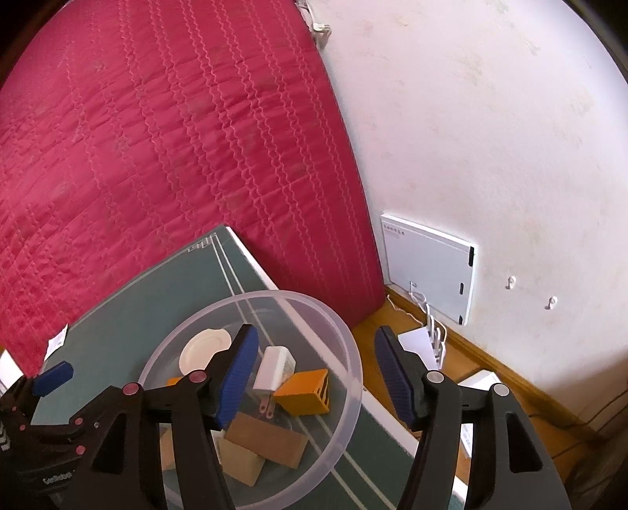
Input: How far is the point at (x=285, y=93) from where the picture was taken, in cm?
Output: Approx. 60.8 centimetres
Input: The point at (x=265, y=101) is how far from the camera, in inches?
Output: Approx. 23.3 inches
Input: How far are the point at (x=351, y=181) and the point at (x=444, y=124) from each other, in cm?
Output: Approx. 42.1 centimetres
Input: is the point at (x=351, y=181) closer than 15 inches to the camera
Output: No
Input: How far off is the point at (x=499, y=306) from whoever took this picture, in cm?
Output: Approx. 55.8 centimetres
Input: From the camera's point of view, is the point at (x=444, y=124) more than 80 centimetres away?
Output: No
